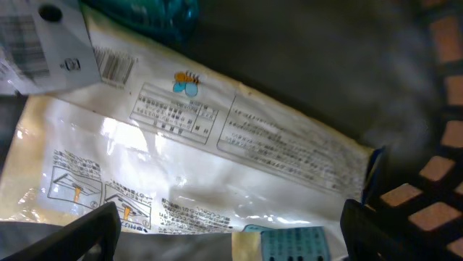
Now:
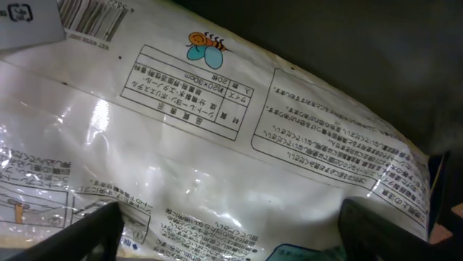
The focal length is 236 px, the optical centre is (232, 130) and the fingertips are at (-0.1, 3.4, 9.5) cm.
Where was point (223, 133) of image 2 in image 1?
[197, 139]
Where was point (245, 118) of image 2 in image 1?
[212, 129]
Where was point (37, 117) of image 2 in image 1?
[81, 133]
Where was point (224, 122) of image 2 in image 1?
[198, 131]
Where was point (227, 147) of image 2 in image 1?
[200, 149]
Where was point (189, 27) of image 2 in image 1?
[175, 69]
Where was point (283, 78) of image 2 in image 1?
[241, 102]
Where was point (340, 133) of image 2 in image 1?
[281, 139]
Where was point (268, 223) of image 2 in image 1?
[236, 208]
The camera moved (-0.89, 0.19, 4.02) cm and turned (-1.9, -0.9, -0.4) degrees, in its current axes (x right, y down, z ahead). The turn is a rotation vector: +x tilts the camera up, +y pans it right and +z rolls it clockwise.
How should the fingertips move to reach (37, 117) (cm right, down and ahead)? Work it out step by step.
Match in image 1: (81, 133)
Lens distortion: small
With the camera's turn undone = (81, 133) rotated by (1.9, 0.9, 0.4) degrees = (86, 124)
Disparity in x = 86 - 37 = 49 px
Pixels from centre = 86 - 232 = -146 px
Depth = (focal length * move right - pixels from centre * move ahead) / disparity = (236 * (-0.89) - (-146) * 4.02) / 49 = (-210.04 - (-586.92)) / 49 = 376.88 / 49 = 7.7 cm
Right of the camera = (x - centre x) * depth / focal length = (37 - 232) * 7.7 / 236 = -6.4 cm
Down from the camera = (y - centre y) * depth / focal length = (117 - 130) * 7.7 / 236 = -0.4 cm
Offset = (right, down, depth) - fingertips = (-6.4, -0.4, 7.7) - (-0.1, 3.4, 9.5) = (-6.3, -3.8, -1.8) cm
Would the fingertips close on that exact spot? no
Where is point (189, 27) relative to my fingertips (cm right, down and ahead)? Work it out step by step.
Match in image 1: (175, 69)
Lens distortion: small
With the camera's turn undone = (175, 69) rotated by (1.9, 0.9, 0.4) degrees = (179, 60)
Disparity in y = 60 - 27 = 33 px
Pixels from centre = 60 - 130 = -70 px
Depth = (focal length * move down - pixels from centre * move ahead) / disparity = (236 * 0.19 - (-70) * 4.02) / 33 = (44.84 - (-281.4)) / 33 = 326.24 / 33 = 9.9 cm
Right of the camera = (x - centre x) * depth / focal length = (189 - 232) * 9.9 / 236 = -1.8 cm
Down from the camera = (y - centre y) * depth / focal length = (27 - 130) * 9.9 / 236 = -4.3 cm
Offset = (right, down, depth) - fingertips = (-1.8, -4.3, 9.9) - (-0.1, 3.4, 9.5) = (-1.7, -7.7, 0.4) cm
Would the fingertips close on that exact spot? no
